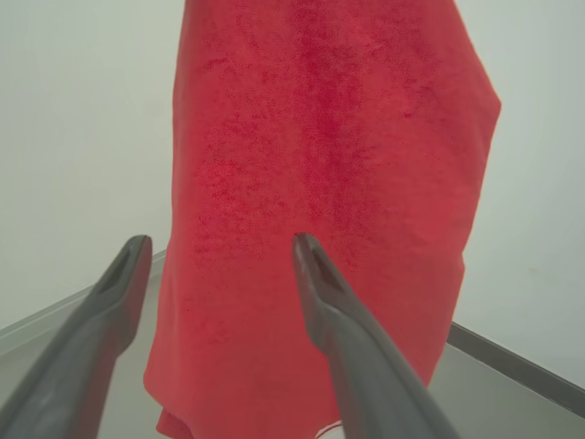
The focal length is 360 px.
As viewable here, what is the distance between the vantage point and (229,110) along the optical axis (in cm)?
13.1

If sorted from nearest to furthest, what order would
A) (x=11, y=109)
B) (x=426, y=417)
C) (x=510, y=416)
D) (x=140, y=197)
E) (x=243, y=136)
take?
(x=426, y=417) < (x=243, y=136) < (x=11, y=109) < (x=510, y=416) < (x=140, y=197)

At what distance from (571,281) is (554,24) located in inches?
13.22

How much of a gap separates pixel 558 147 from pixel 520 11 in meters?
0.17

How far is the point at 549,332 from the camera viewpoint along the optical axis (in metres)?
0.57

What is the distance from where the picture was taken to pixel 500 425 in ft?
1.86

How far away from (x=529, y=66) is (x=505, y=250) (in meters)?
0.26

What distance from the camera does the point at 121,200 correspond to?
678 mm

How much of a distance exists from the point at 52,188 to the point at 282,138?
0.60 meters

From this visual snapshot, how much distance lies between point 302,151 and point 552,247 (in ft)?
1.75

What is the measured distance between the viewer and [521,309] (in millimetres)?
594

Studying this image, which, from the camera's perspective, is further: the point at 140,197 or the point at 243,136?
the point at 140,197

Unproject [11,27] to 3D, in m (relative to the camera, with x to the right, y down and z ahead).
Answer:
(-0.408, -0.285, 0.458)

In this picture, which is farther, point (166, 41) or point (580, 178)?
point (166, 41)

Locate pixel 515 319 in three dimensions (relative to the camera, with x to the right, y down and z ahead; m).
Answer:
(0.357, 0.160, 0.604)

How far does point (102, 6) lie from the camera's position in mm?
543

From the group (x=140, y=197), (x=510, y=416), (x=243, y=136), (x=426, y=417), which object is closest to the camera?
(x=426, y=417)

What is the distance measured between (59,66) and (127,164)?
0.20m

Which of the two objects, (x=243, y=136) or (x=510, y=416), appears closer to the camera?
(x=243, y=136)

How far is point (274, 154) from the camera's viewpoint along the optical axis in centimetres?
14.0

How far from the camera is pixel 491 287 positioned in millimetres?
615

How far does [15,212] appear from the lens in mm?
531

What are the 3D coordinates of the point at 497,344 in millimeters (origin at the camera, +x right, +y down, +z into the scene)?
(349, 214, 639)
